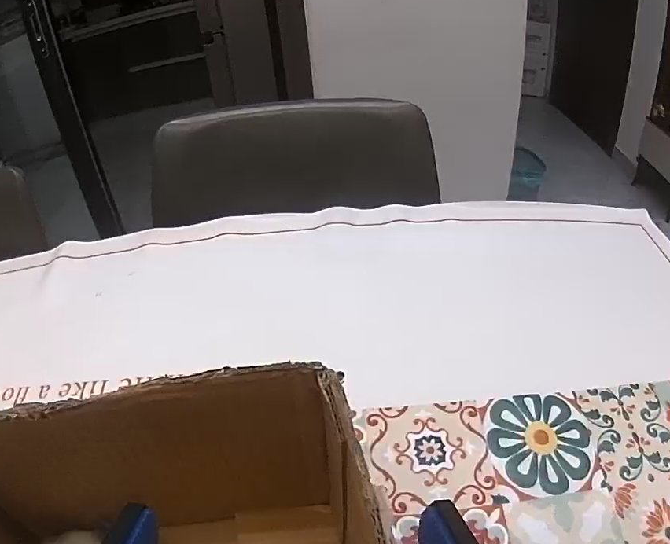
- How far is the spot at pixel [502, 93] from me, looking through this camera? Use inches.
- 52 in.
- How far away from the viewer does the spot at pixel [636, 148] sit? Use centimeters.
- 225 cm.
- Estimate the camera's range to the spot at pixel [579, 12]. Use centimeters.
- 259 cm.
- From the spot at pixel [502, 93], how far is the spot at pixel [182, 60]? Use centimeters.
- 243 cm.
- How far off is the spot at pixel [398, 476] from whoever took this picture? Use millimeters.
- 322 mm.
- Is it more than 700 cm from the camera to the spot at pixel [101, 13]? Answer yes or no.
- No.
